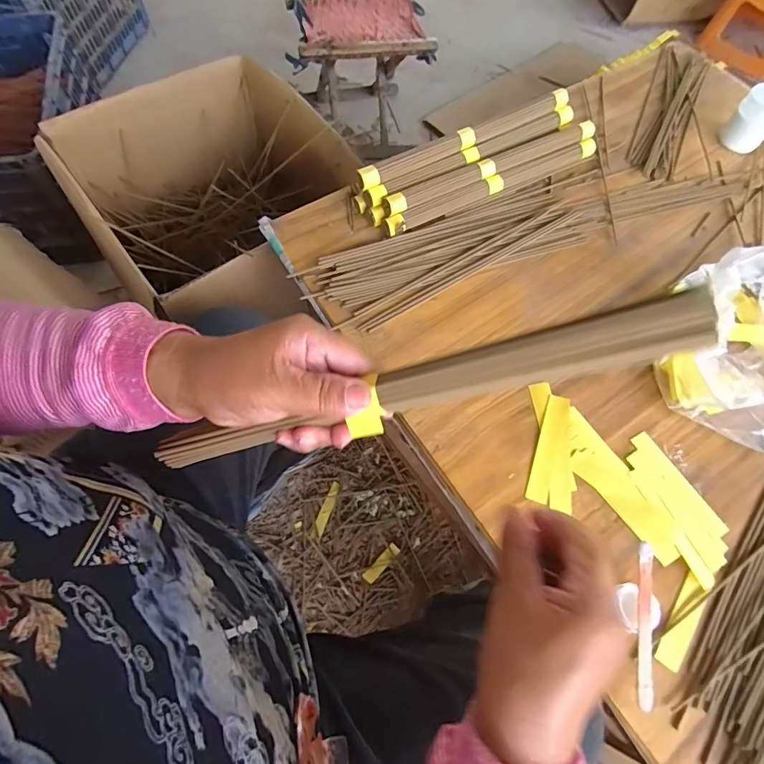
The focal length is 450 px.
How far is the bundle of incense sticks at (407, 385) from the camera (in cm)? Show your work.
Edges: (160, 460), (715, 313)
Actual span ≈ 31.1 cm
Apparent span = √((715 − 160)² + (460 − 313)²) = 574 px
Distance from the camera = focal length × actual span ÷ apparent span = 450 × 31.1 ÷ 574 = 24.4 cm
